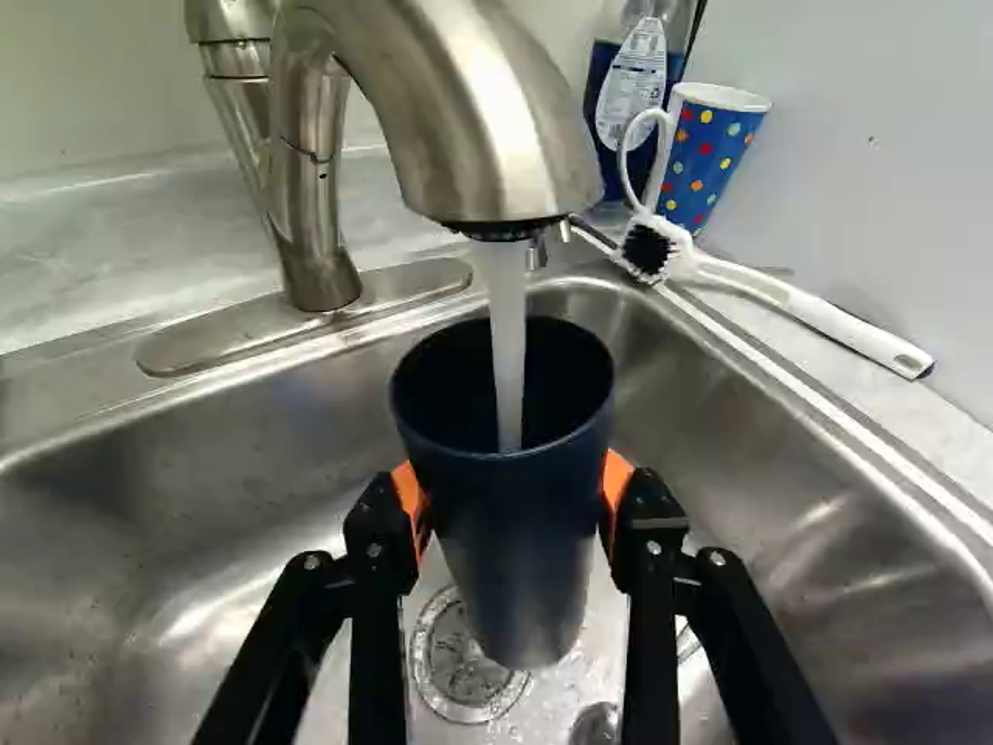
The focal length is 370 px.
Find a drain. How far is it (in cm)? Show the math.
Pixel: (464, 663)
Edges: (418, 621), (500, 717)
Span in pixels = √((500 - 418)² + (717 - 621)²) = 126 px
Physical span ≈ 10.9 cm
Depth = focal length × physical span / span in pixels = 370 × 10.9 / 126 = 32.0 cm
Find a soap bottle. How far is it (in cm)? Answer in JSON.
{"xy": [633, 95], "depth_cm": 36.2}
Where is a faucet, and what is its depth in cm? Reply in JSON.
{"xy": [474, 118], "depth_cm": 8.2}
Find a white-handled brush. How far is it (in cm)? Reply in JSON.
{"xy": [793, 304], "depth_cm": 35.2}
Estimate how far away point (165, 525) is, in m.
0.285
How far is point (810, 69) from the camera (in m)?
0.308
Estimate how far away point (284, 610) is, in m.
0.104
